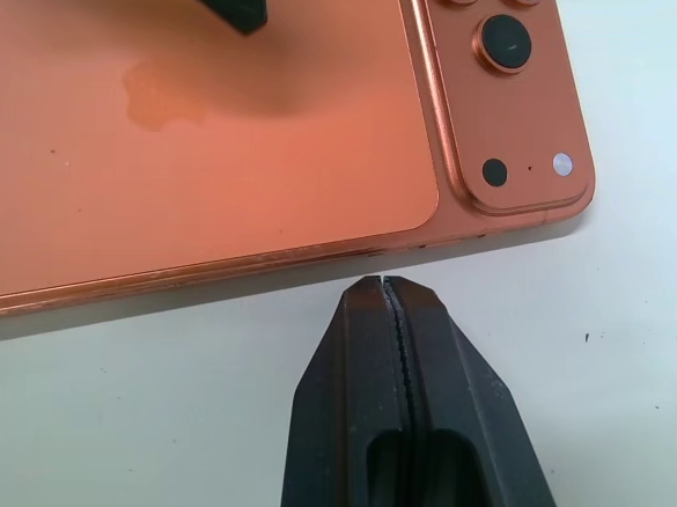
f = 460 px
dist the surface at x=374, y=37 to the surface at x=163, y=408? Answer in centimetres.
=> 9.2
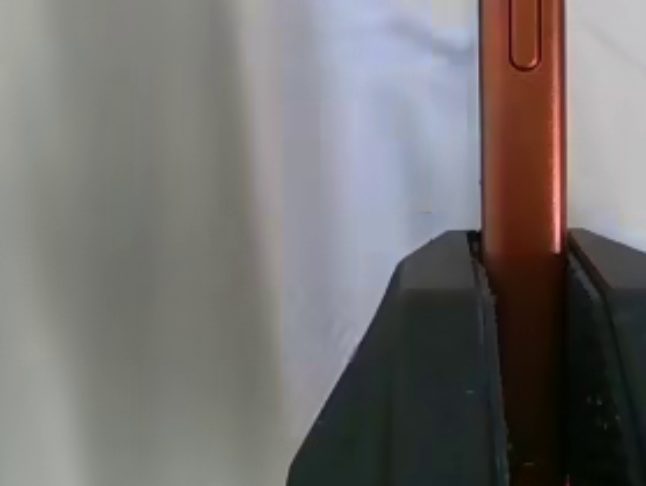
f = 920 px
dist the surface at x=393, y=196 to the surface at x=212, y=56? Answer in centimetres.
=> 7.7
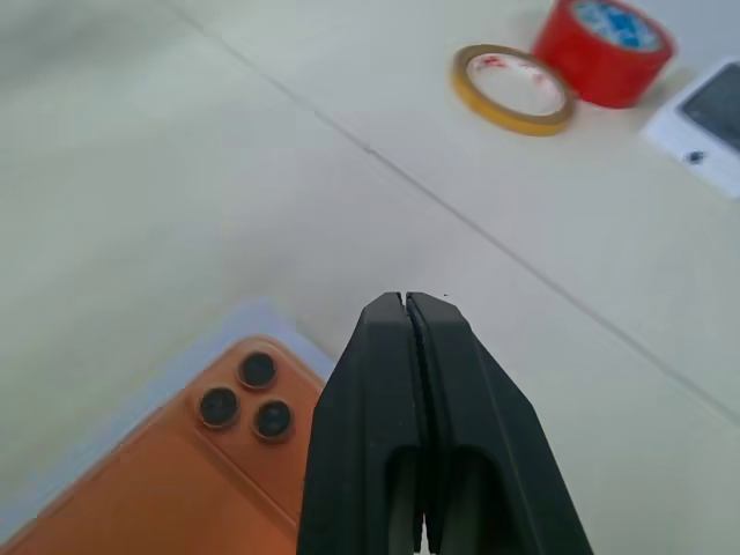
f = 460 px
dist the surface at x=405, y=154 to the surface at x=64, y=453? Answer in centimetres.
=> 24.7
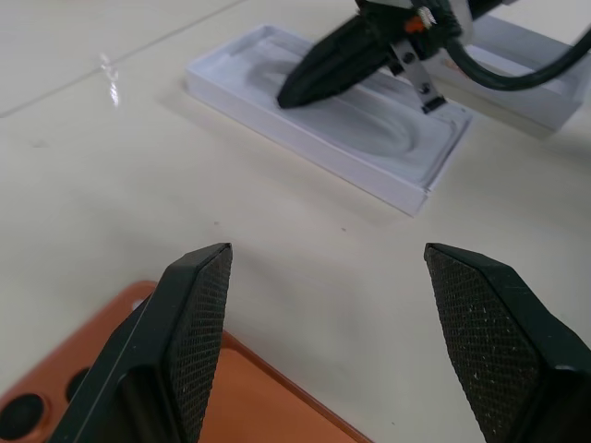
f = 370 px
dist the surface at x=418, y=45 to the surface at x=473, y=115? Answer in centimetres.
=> 8.3
